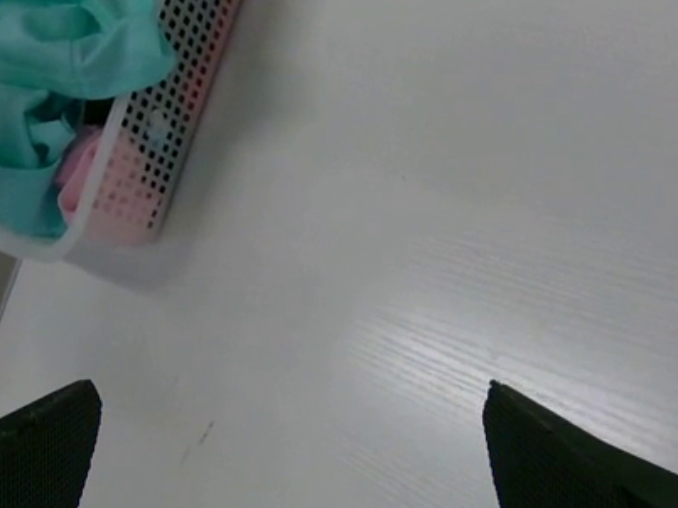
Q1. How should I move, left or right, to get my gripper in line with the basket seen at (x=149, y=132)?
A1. Left

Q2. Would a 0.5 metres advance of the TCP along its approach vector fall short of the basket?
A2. No

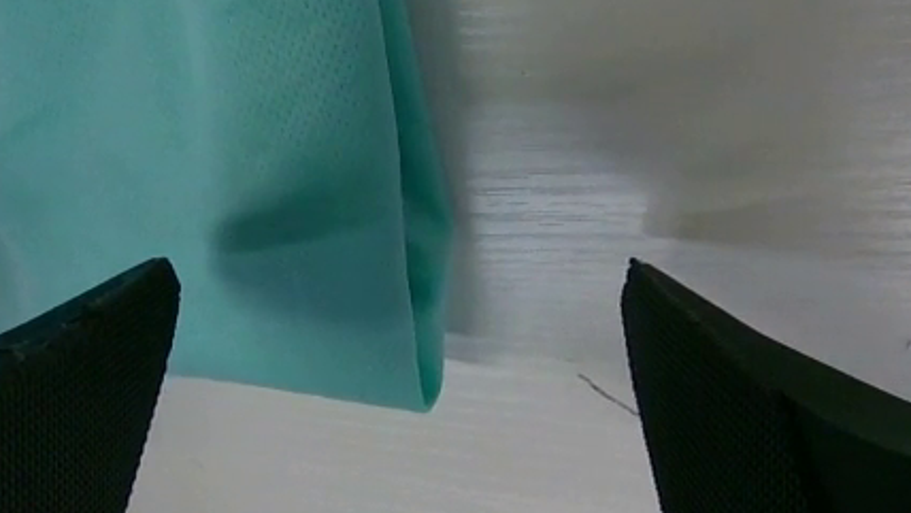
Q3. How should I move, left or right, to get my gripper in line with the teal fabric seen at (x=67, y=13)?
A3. Left

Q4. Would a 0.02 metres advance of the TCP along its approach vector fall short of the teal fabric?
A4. Yes

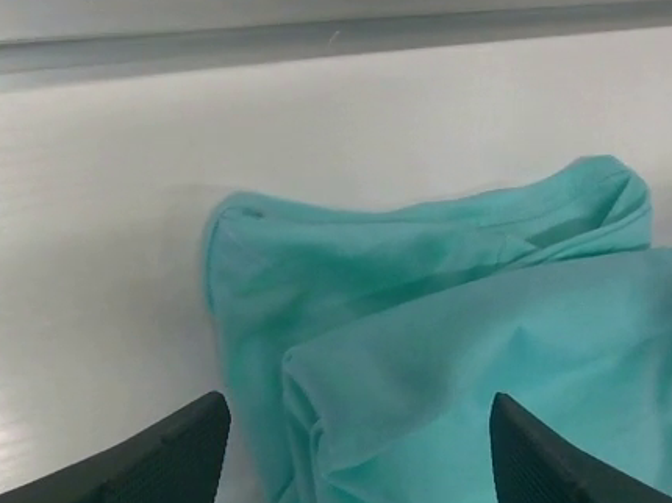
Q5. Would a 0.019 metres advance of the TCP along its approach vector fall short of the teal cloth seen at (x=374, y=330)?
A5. Yes

